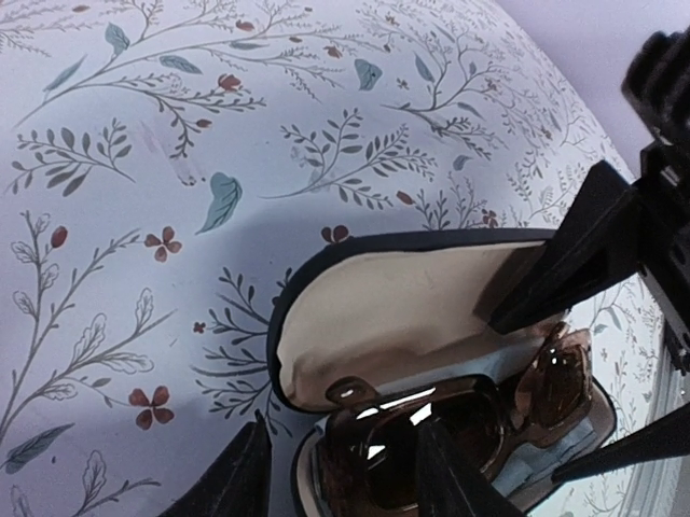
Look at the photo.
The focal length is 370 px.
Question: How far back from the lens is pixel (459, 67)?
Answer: roughly 10.7 in

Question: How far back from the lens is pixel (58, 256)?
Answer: roughly 3.8 in

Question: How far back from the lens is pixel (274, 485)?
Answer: roughly 4.0 in

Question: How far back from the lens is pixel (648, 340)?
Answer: roughly 10.6 in

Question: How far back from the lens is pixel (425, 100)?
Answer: roughly 8.7 in

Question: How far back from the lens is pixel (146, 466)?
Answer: roughly 3.4 in

